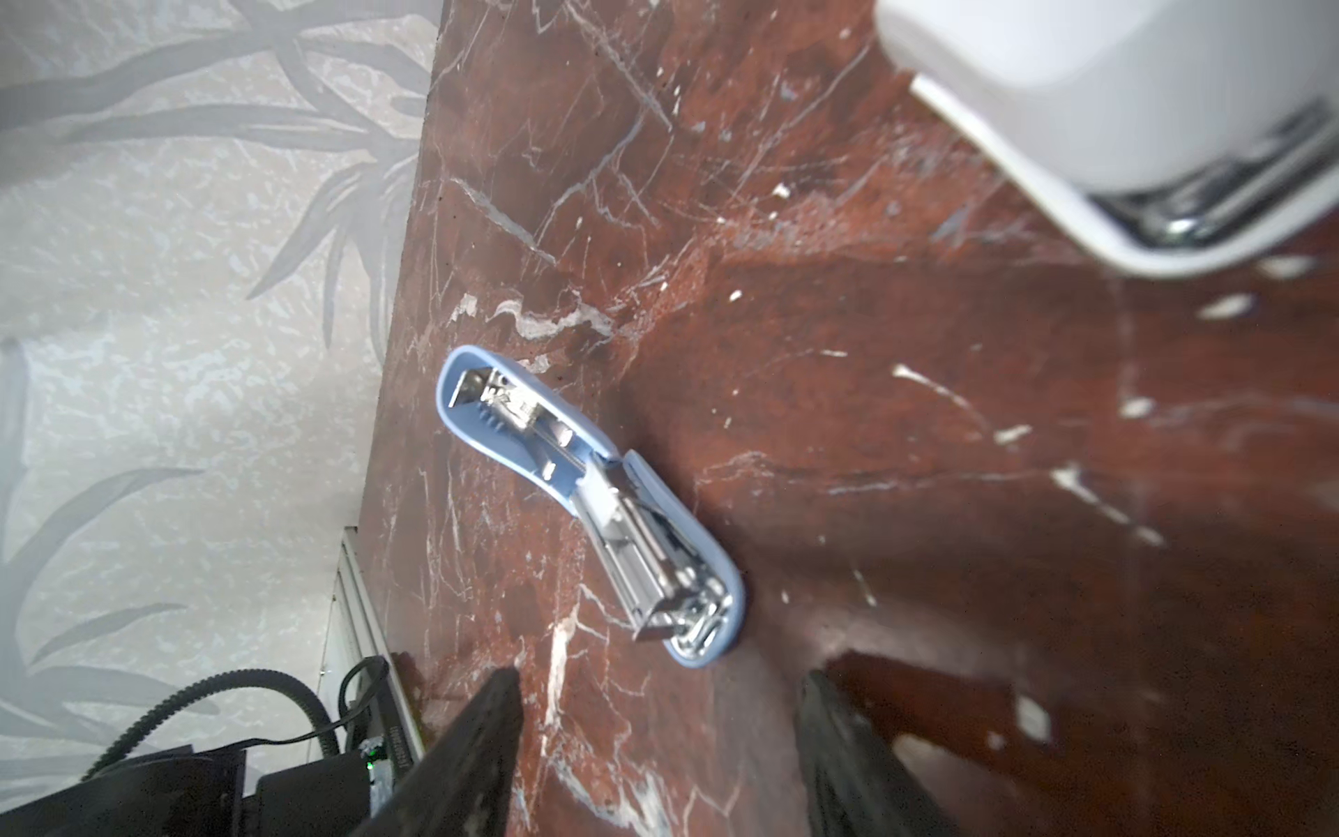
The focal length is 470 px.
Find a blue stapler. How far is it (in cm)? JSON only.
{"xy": [671, 570], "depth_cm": 11.1}
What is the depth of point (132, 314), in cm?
40.3
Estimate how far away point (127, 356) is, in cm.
40.5
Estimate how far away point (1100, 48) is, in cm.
4.5
